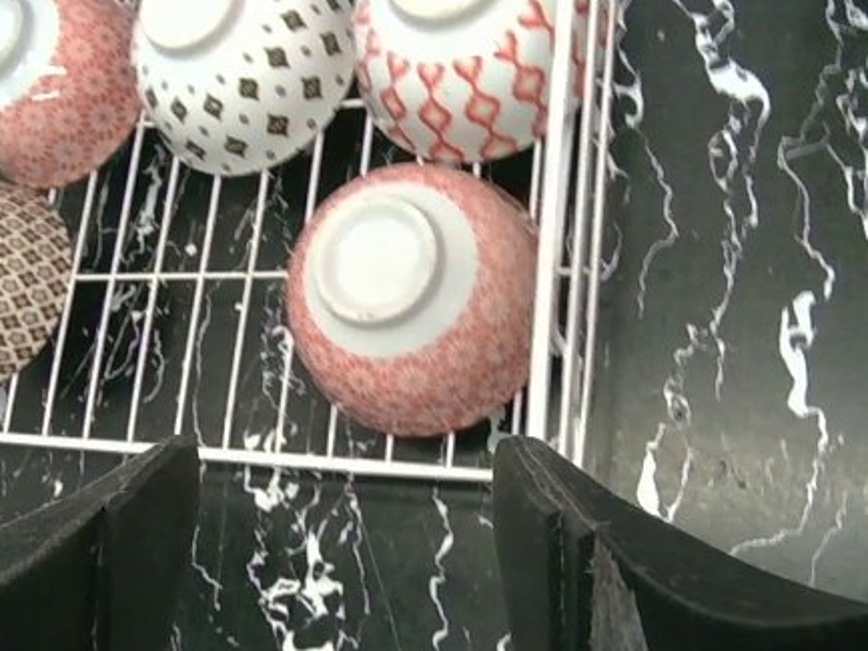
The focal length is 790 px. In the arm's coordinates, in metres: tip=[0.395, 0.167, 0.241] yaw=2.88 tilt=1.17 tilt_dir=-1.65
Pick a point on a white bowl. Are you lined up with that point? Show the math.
White bowl: at (456, 3)
Going straight down, the gripper lands at: (543, 515)
Gap right in the image ≈ -0.005 m
Gap up in the image ≈ 0.185 m
Image right, in the arm's axes = (cos(yaw), sin(yaw)) = (cos(2.88), sin(2.88)) = (-0.966, 0.259)
Image up, in the arm's axes = (-sin(yaw), cos(yaw)) = (-0.259, -0.966)
Move = gap right × image right + gap up × image up = -0.005 × (-0.966, 0.259) + 0.185 × (-0.259, -0.966) = (-0.043, -0.180) m
Goal = tip + move = (0.395, 0.167) + (-0.043, -0.180) = (0.352, -0.013) m
Distance to move = √((-0.043)² + (-0.180)²) = 0.185 m
Lined up (within 0.02 m)? 0.185 ≥ 0.02, so no
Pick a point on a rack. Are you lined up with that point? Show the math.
Rack: at (171, 343)
Going straight down, the gripper lands at: (543, 515)
Gap right in the image ≈ -0.199 m
Gap up in the image ≈ 0.098 m
Image right, in the arm's axes = (cos(yaw), sin(yaw)) = (cos(2.88), sin(2.88)) = (-0.966, 0.259)
Image up, in the arm's axes = (-sin(yaw), cos(yaw)) = (-0.259, -0.966)
Move = gap right × image right + gap up × image up = -0.199 × (-0.966, 0.259) + 0.098 × (-0.259, -0.966) = (0.167, -0.146) m
Goal = tip + move = (0.395, 0.167) + (0.167, -0.146) = (0.562, 0.021) m
Distance to move = √(0.167² + (-0.146)²) = 0.222 m
Lined up (within 0.02 m)? 0.222 ≥ 0.02, so no
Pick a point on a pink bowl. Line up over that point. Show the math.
Pink bowl: at (47, 103)
Going straight down, the gripper lands at: (543, 515)
Gap right in the image ≈ -0.218 m
Gap up in the image ≈ 0.199 m
Image right, in the arm's axes = (cos(yaw), sin(yaw)) = (cos(2.88), sin(2.88)) = (-0.966, 0.259)
Image up, in the arm's axes = (-sin(yaw), cos(yaw)) = (-0.259, -0.966)
Move = gap right × image right + gap up × image up = -0.218 × (-0.966, 0.259) + 0.199 × (-0.259, -0.966) = (0.159, -0.249) m
Goal = tip + move = (0.395, 0.167) + (0.159, -0.249) = (0.554, -0.082) m
Distance to move = √(0.159² + (-0.249)²) = 0.295 m
Already lined up (within 0.02 m)? 0.295 ≥ 0.02, so no
